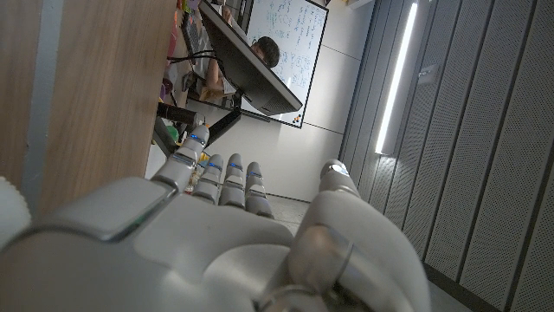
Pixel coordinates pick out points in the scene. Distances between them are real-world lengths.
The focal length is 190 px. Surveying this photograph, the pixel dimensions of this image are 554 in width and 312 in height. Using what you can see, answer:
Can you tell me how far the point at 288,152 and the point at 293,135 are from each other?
20.1cm

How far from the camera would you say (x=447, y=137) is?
51.15 inches

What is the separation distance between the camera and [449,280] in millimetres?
1132

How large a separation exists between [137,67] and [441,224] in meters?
1.67

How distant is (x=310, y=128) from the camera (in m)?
2.33

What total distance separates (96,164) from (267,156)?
2.01 metres

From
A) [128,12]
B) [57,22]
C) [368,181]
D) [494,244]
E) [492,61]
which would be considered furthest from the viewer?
[368,181]

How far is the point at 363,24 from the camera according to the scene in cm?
234.7

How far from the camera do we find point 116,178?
31.1cm

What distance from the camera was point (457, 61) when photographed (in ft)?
4.36

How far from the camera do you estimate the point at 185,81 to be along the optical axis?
1.02m

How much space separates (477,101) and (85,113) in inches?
69.66

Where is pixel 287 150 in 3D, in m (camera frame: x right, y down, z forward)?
(0.175, -0.114, 2.300)

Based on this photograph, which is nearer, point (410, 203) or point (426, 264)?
point (426, 264)

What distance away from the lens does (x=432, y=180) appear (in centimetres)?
133.6

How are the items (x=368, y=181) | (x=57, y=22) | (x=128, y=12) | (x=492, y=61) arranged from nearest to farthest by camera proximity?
1. (x=57, y=22)
2. (x=128, y=12)
3. (x=492, y=61)
4. (x=368, y=181)

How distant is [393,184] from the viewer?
1621 mm

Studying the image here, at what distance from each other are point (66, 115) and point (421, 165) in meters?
1.80

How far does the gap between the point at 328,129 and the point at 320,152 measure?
27.5cm

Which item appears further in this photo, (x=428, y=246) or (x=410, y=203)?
(x=410, y=203)

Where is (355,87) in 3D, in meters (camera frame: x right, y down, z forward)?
(1.028, -0.850, 2.401)

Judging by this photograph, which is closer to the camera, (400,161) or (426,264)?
(426,264)

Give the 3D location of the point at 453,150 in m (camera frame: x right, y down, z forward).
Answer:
(1.169, -0.062, 1.246)
